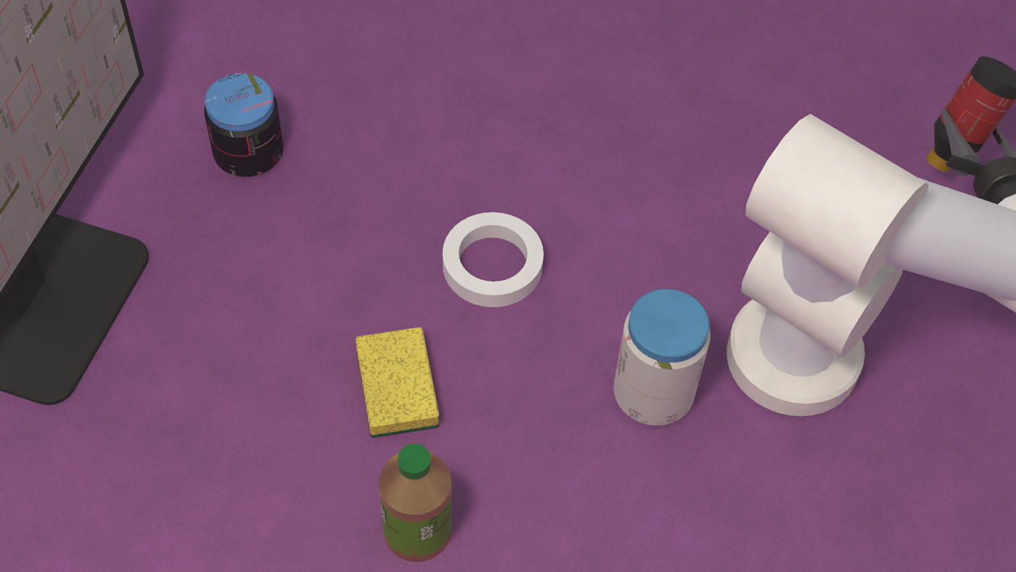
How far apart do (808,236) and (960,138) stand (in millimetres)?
395

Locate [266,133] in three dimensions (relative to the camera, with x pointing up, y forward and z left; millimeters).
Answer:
(171, 1672, 270)

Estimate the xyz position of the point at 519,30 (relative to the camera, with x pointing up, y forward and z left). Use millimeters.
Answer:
(318, 1864, -14)

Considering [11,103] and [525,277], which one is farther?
[525,277]

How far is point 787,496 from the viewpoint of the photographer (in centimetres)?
152.0

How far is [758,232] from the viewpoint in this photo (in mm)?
1703

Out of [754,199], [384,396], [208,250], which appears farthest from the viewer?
[208,250]

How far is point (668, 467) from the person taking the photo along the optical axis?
153.4cm

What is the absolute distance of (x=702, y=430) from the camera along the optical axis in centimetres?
155.8

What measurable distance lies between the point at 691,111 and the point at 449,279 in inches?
15.17

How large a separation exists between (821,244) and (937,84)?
64.6 cm

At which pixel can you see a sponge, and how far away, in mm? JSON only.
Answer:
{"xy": [397, 382], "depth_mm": 1548}

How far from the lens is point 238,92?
1.667 meters

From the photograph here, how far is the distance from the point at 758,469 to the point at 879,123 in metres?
0.503

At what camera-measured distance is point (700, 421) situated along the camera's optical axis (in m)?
1.565

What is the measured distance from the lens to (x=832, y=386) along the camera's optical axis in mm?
1553

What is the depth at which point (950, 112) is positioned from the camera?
5.409 ft

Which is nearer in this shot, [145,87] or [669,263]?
[669,263]
